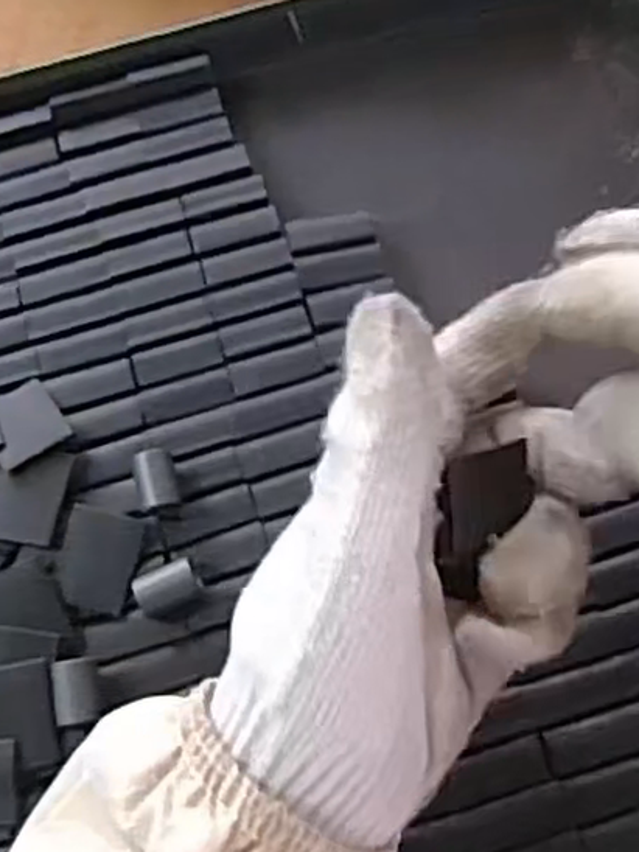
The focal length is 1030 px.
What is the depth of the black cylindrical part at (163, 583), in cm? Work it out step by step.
Edge pixels: (136, 604), (197, 574)
True size ≈ 2.2 cm
Size in pixels = √((197 − 136)² + (604 − 574)²) = 68 px
Distance = focal length × true size ÷ size in pixels = 1030 × 2.2 ÷ 68 = 33.3 cm
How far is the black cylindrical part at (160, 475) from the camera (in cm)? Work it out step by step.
Edge pixels: (148, 448), (162, 509)
True size ≈ 2.1 cm
Size in pixels = √((162 − 148)² + (509 − 448)²) = 63 px
Distance = focal length × true size ÷ size in pixels = 1030 × 2.1 ÷ 63 = 34.3 cm
